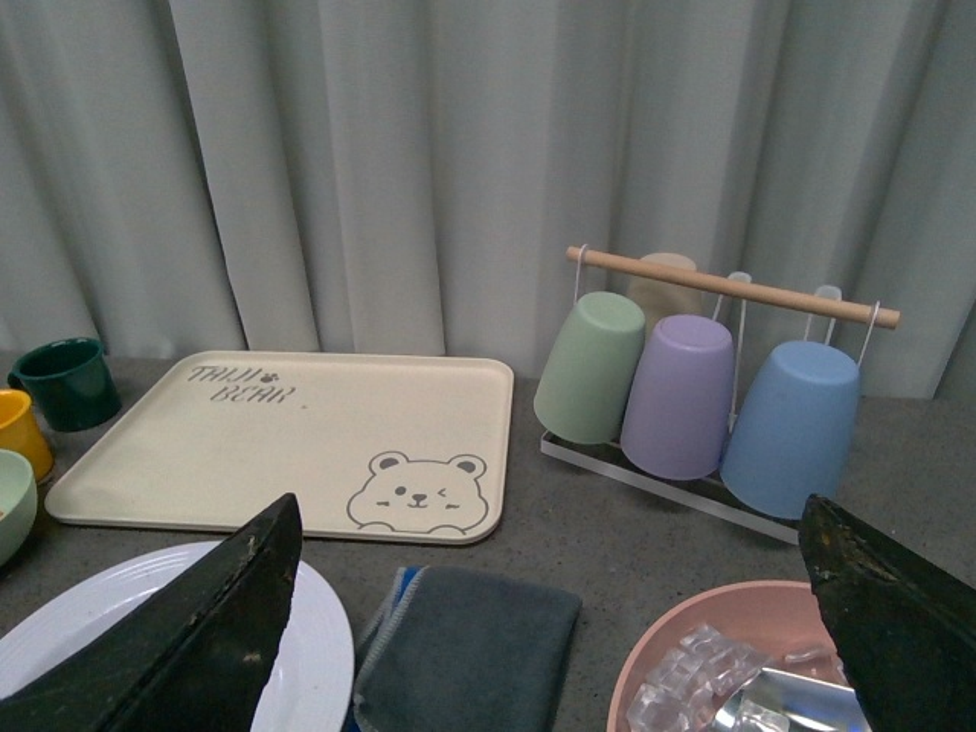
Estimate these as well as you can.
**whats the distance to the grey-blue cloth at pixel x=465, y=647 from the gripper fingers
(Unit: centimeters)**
30.9cm

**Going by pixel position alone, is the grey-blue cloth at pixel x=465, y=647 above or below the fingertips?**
below

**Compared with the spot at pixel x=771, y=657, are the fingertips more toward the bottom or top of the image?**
top

